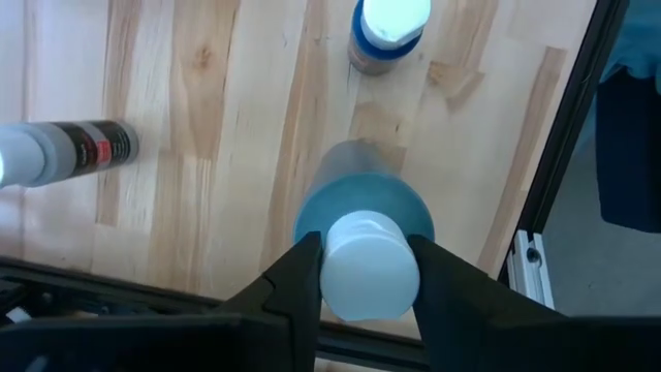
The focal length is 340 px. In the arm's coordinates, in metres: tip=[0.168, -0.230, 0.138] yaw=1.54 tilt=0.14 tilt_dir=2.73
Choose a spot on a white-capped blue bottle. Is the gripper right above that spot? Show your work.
White-capped blue bottle: pixel (364, 221)
Spot straight below the gripper: (364, 247)
Offset right in the picture: about -0.001 m
Offset up in the picture: about 0.012 m
Picture right, in the arm's axes = (cos(yaw), sin(yaw)) = (cos(1.54), sin(1.54)) = (0.031, 1.000)
Picture up, in the arm's axes = (-sin(yaw), cos(yaw)) = (-1.000, 0.031)
Move = offset right * picture right + offset up * picture up = -0.001 * (0.031, 1.000) + 0.012 * (-1.000, 0.031) = (-0.012, -0.001) m
Target = tip + move = (0.168, -0.230) + (-0.012, -0.001) = (0.156, -0.231) m
Length of the move = sqrt((-0.012)^2 + (-0.001)^2) = 0.012 m
Lined up (within 0.02 m)? 0.012 < 0.02, so yes
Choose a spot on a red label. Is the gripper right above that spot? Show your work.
Red label: pixel (103, 152)
Spot straight below the gripper: (364, 247)
Offset right in the picture: about -0.148 m
Offset up in the picture: about 0.020 m
Picture right, in the arm's axes = (cos(yaw), sin(yaw)) = (cos(1.54), sin(1.54)) = (0.031, 1.000)
Picture up, in the arm's axes = (-sin(yaw), cos(yaw)) = (-1.000, 0.031)
Move = offset right * picture right + offset up * picture up = -0.148 * (0.031, 1.000) + 0.020 * (-1.000, 0.031) = (-0.025, -0.147) m
Target = tip + move = (0.168, -0.230) + (-0.025, -0.147) = (0.143, -0.377) m
Length of the move = sqrt((-0.025)^2 + (-0.147)^2) = 0.149 m
Lined up (within 0.02 m)? 0.149 >= 0.02, so no
